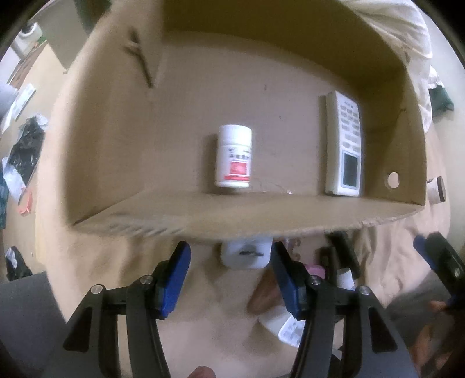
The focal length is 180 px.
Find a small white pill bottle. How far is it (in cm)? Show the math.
Position in the image: (234, 138)
Edge pixels: (231, 187), (235, 124)
Span in pixels = sqrt((235 - 231)^2 + (187 - 124)^2) = 63 px
Real span: about 4.8 cm
Distance from the camera = focal length * real span / span in pixels = 180 * 4.8 / 63 = 13.7 cm
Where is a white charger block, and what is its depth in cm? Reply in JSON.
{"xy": [239, 255], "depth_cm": 13.7}
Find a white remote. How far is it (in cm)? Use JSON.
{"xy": [344, 139], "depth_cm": 16.1}
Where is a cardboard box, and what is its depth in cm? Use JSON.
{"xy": [259, 64], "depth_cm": 15.0}
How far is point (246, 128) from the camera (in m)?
0.133
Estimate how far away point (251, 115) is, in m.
0.153
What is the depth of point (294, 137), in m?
0.165
